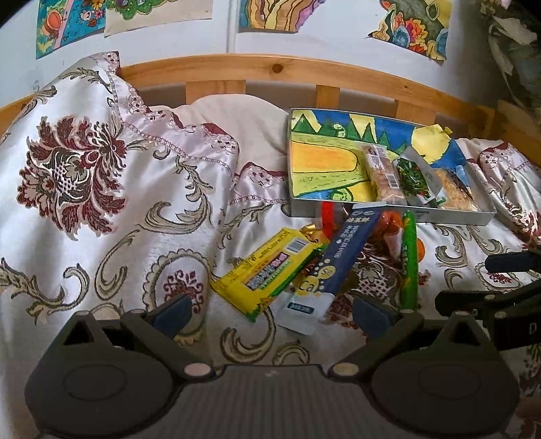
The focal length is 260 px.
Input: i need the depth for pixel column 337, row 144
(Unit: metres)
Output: Approximately 0.436 metres.
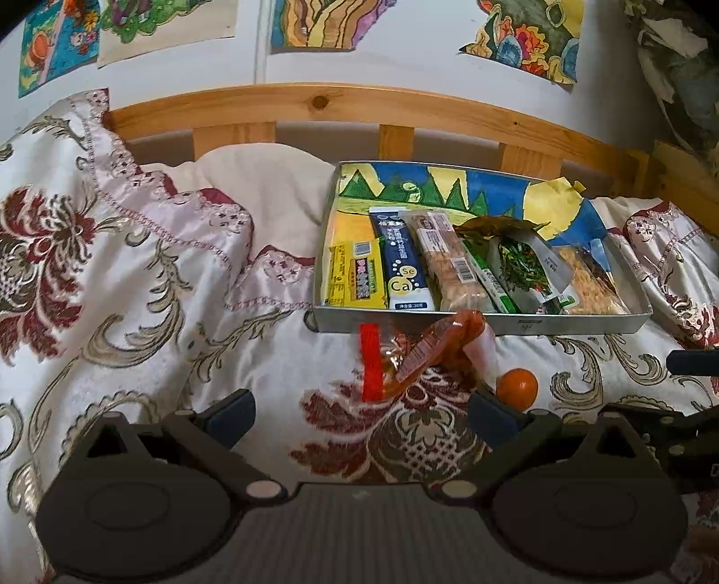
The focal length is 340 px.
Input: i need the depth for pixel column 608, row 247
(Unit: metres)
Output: Approximately 0.332 metres.
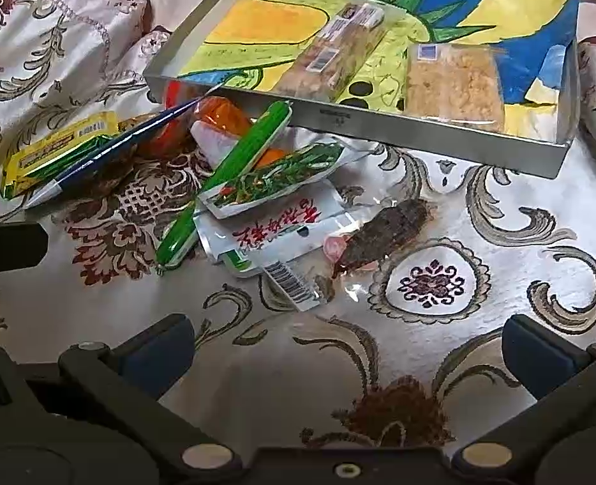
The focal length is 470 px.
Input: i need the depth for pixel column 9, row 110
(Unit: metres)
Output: Approximately 0.349 metres.
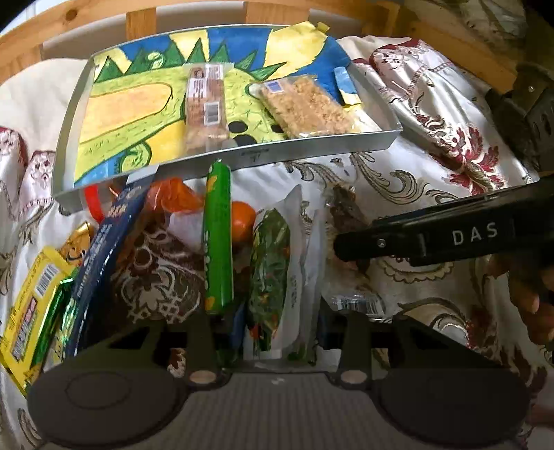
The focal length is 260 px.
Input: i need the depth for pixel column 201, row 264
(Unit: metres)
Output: Approximately 0.169 metres.
